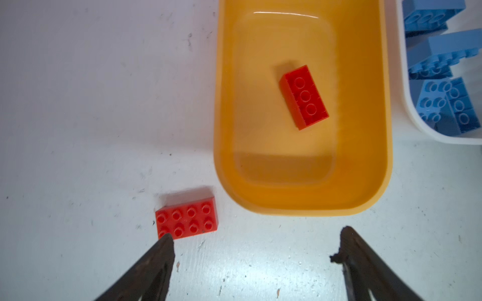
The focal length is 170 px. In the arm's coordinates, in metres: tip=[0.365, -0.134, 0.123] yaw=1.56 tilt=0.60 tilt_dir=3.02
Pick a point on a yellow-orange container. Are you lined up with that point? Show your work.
Yellow-orange container: at (318, 170)
Going straight down, the gripper lands at: (233, 205)
Error right in the picture ≈ 0.108 m
Error up in the picture ≈ 0.038 m
Picture right, in the arm's axes = (cos(yaw), sin(yaw)) = (cos(1.56), sin(1.56)) = (0.011, 1.000)
Picture up, in the arm's axes = (-sin(yaw), cos(yaw)) = (-1.000, 0.011)
Move = error right * picture right + error up * picture up = 0.108 * (0.011, 1.000) + 0.038 * (-1.000, 0.011) = (-0.037, 0.108) m
New position = tip + move = (0.365, -0.134) + (-0.037, 0.108) = (0.328, -0.026) m
Distance to move = sqrt((-0.037)^2 + 0.108^2) = 0.114 m
Lined up (within 0.02 m)? 0.114 >= 0.02, so no
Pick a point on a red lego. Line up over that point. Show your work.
Red lego: at (303, 100)
Going straight down, the gripper lands at: (233, 205)
Error right in the picture ≈ 0.081 m
Error up in the picture ≈ 0.115 m
Picture right, in the arm's axes = (cos(yaw), sin(yaw)) = (cos(1.56), sin(1.56)) = (0.011, 1.000)
Picture up, in the arm's axes = (-sin(yaw), cos(yaw)) = (-1.000, 0.011)
Move = error right * picture right + error up * picture up = 0.081 * (0.011, 1.000) + 0.115 * (-1.000, 0.011) = (-0.114, 0.082) m
New position = tip + move = (0.365, -0.134) + (-0.114, 0.082) = (0.251, -0.052) m
Distance to move = sqrt((-0.114)^2 + 0.082^2) = 0.140 m
Lined up to begin with (within 0.02 m)? 0.140 >= 0.02, so no
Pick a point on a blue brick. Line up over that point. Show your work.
Blue brick: at (427, 15)
Going straight down, the gripper lands at: (233, 205)
Error right in the picture ≈ 0.215 m
Error up in the picture ≈ 0.198 m
Picture right, in the arm's axes = (cos(yaw), sin(yaw)) = (cos(1.56), sin(1.56)) = (0.011, 1.000)
Picture up, in the arm's axes = (-sin(yaw), cos(yaw)) = (-1.000, 0.011)
Move = error right * picture right + error up * picture up = 0.215 * (0.011, 1.000) + 0.198 * (-1.000, 0.011) = (-0.196, 0.217) m
New position = tip + move = (0.365, -0.134) + (-0.196, 0.217) = (0.169, 0.083) m
Distance to move = sqrt((-0.196)^2 + 0.217^2) = 0.292 m
Lined up to begin with (within 0.02 m)? 0.292 >= 0.02, so no
